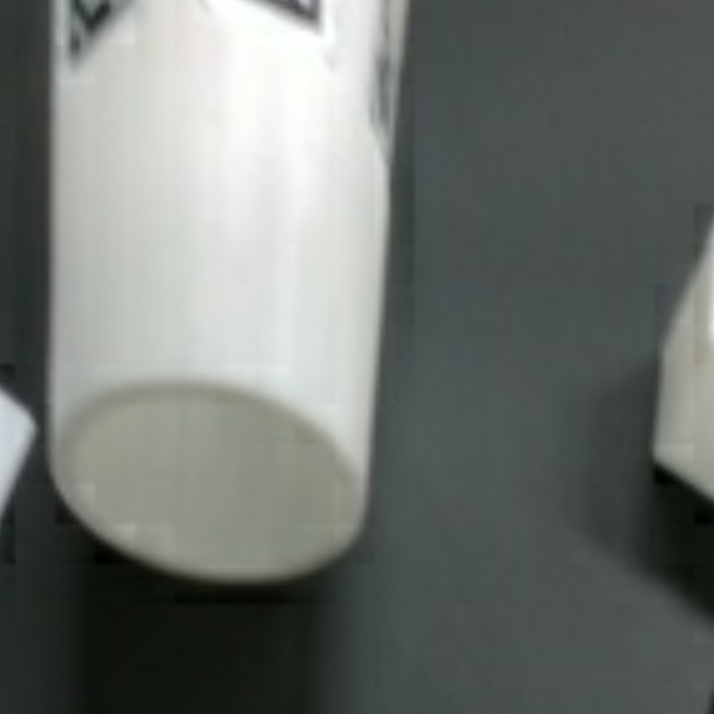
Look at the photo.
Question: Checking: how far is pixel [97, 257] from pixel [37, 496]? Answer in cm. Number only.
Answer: 6.0

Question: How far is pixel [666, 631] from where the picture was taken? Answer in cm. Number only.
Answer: 19.3

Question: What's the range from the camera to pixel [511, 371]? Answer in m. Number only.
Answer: 0.212

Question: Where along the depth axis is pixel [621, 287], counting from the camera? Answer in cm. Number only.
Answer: 22.6

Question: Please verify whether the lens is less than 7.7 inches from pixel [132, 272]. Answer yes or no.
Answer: Yes.

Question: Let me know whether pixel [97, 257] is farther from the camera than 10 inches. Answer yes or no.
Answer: No.

